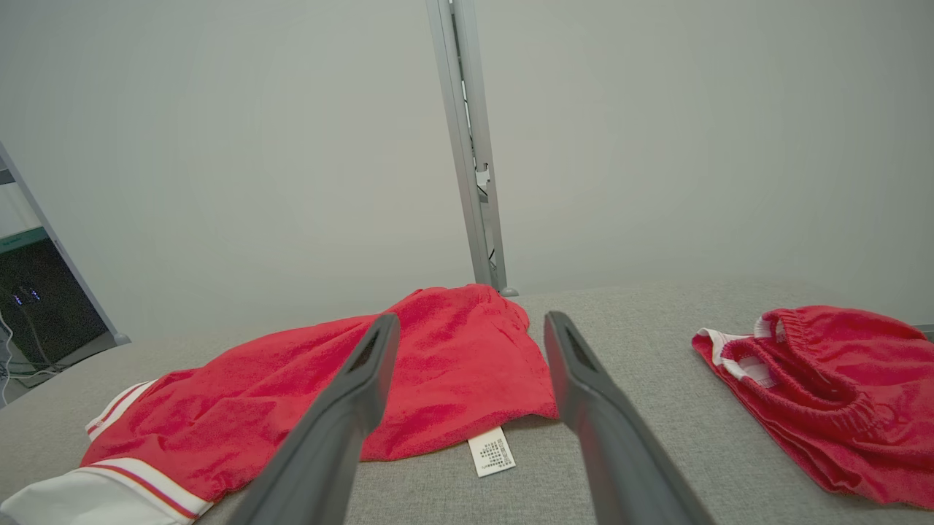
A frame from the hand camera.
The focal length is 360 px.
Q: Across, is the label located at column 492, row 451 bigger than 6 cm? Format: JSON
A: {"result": false}
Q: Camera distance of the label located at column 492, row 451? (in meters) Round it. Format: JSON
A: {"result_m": 0.24}
